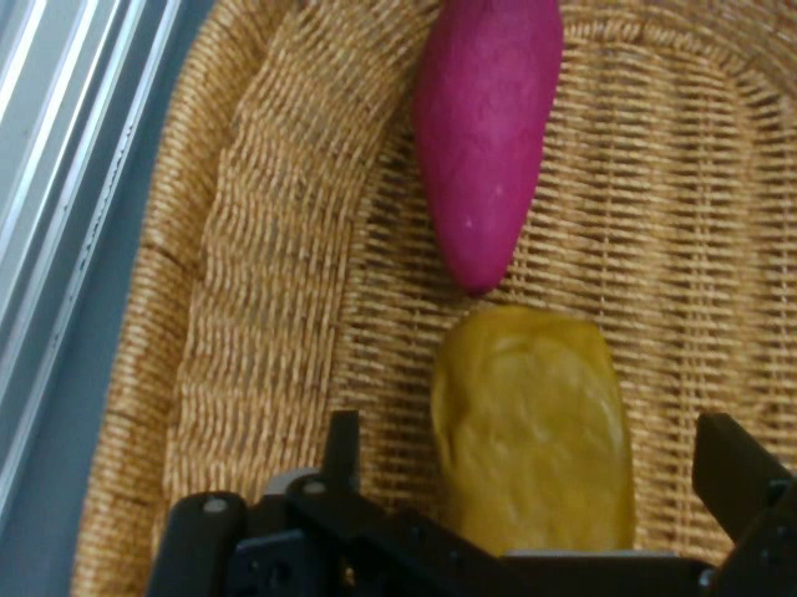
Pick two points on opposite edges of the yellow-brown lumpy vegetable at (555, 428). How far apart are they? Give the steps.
Actual size ≈ 5.1 cm
Endpoints: (436, 435), (625, 424)
Size in pixels = √((625 − 436)² + (435 − 424)²) = 189 px
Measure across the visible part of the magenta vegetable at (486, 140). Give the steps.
Actual size ≈ 4.2 cm
Endpoints: (413, 125), (541, 152)
Size in pixels = √((541 − 413)² + (152 − 125)²) = 131 px
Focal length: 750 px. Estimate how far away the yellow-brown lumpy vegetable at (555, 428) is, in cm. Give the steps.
Depth = focal length × actual size ÷ size in pixels = 750 × 5.1 ÷ 189 = 20.2 cm
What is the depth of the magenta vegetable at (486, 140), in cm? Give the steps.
Depth = focal length × actual size ÷ size in pixels = 750 × 4.2 ÷ 131 = 24.0 cm
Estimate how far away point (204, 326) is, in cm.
23.1
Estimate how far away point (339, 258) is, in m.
0.270
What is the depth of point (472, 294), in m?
0.253
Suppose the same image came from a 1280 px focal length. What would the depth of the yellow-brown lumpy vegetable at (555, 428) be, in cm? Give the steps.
Depth = focal length × actual size ÷ size in pixels = 1280 × 5.1 ÷ 189 = 34.5 cm
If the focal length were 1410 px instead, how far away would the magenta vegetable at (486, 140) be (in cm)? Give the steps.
Depth = focal length × actual size ÷ size in pixels = 1410 × 4.2 ÷ 131 = 45.2 cm
